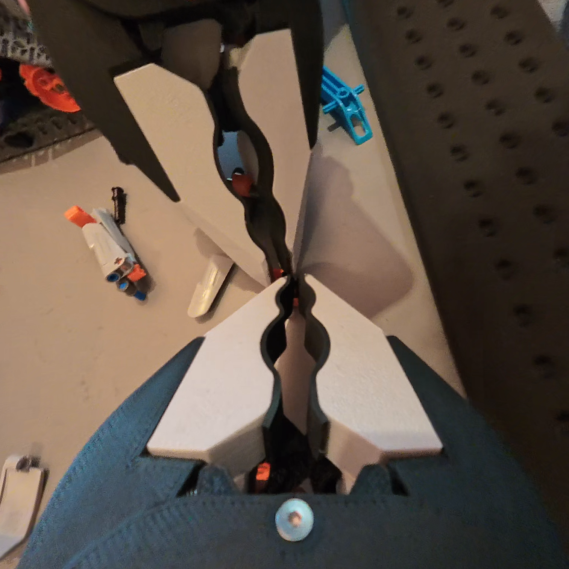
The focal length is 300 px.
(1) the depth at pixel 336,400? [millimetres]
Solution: That's 71mm.
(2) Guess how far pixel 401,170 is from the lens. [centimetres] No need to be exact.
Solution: 17cm, roughly.
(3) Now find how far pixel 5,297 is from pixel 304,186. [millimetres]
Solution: I get 208mm.
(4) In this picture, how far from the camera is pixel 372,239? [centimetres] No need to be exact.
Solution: The camera is 17cm from pixel 372,239.
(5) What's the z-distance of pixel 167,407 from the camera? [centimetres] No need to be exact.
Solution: Looks like 7cm.
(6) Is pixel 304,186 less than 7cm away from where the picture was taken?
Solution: No.
